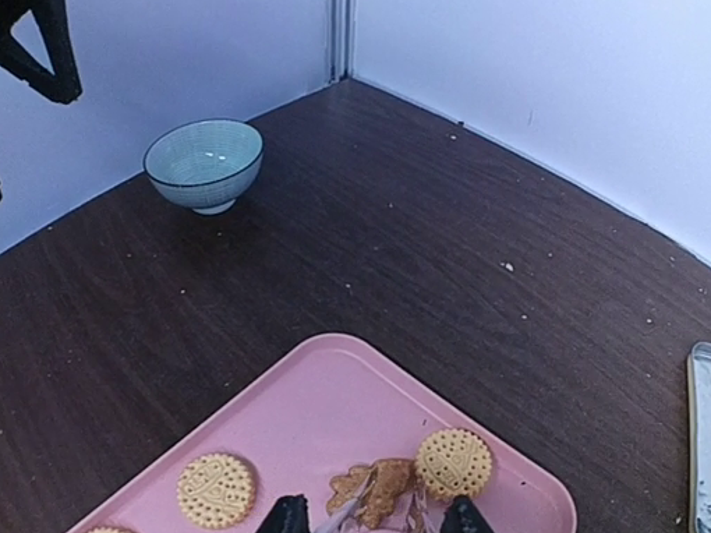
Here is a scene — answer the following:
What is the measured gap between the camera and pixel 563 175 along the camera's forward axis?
0.53 m

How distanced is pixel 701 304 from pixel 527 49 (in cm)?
33.6

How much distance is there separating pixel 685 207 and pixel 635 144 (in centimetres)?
9.0

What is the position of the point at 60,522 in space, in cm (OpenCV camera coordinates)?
(-18.8, 16.2, 23.0)

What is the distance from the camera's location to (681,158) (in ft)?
1.34

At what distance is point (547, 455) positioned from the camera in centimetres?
28.0

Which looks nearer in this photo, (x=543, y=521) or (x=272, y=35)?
(x=543, y=521)

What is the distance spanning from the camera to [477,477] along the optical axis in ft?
0.85

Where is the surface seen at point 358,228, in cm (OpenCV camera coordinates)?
(0.3, -3.5, 42.8)

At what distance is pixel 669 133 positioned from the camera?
405 millimetres

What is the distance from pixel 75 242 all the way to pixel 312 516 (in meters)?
0.33

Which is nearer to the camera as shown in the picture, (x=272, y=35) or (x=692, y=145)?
(x=692, y=145)

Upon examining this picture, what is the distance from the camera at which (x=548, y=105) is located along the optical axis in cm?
49.9

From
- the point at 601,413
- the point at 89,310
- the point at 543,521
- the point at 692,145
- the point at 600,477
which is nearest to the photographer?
the point at 543,521

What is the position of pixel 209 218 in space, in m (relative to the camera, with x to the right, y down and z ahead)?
(-0.137, -0.045, 0.430)

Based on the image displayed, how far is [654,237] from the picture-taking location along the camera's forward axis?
17.24 inches

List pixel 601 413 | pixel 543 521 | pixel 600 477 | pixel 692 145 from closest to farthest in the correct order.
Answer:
pixel 543 521, pixel 600 477, pixel 601 413, pixel 692 145

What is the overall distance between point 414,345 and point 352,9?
514mm

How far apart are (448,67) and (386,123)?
116 millimetres

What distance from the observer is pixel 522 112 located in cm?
53.0

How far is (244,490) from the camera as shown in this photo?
0.25 metres

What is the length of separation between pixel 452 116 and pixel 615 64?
0.24 meters

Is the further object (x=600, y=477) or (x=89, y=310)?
(x=89, y=310)
